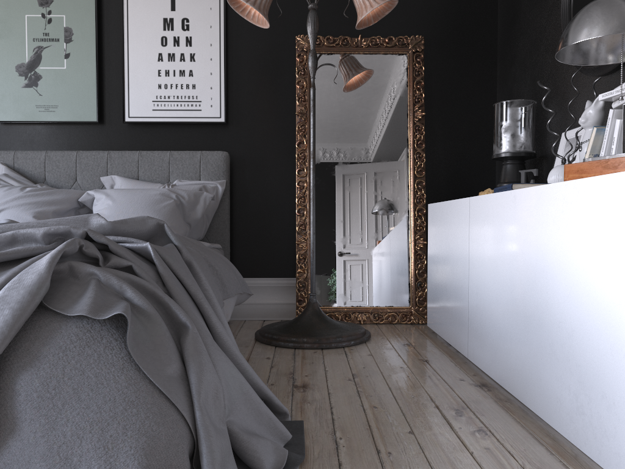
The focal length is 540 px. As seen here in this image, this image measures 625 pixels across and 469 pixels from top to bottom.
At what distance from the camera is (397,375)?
2.67 metres

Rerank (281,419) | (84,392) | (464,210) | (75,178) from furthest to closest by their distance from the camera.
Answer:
1. (75,178)
2. (464,210)
3. (281,419)
4. (84,392)

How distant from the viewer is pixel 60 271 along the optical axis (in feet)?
5.21

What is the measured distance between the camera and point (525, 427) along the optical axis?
78.0 inches

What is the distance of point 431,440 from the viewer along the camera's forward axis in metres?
1.87

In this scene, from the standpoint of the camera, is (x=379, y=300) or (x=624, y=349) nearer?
(x=624, y=349)

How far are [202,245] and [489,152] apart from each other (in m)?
2.40

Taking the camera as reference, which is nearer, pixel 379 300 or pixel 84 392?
pixel 84 392

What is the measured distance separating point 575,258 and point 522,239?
41 cm

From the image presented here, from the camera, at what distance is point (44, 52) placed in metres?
4.10

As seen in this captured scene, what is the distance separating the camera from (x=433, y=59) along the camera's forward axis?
13.8ft

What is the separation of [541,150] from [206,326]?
2.56m

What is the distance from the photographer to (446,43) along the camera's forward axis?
4201 millimetres

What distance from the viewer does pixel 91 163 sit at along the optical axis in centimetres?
402

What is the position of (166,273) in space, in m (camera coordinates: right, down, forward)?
(-0.48, 0.09, 1.79)

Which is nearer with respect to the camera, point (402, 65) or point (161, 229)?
point (161, 229)

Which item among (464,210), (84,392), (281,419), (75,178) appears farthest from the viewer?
(75,178)

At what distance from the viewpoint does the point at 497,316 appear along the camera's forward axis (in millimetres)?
2386

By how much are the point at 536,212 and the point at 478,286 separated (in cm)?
73

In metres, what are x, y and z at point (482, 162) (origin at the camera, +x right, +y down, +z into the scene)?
(1.33, -0.65, 4.24)

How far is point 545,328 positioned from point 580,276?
0.31 meters

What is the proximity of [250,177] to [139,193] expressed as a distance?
37.1 inches

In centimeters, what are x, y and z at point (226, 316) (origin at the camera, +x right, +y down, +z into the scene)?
(-47, 38, 293)
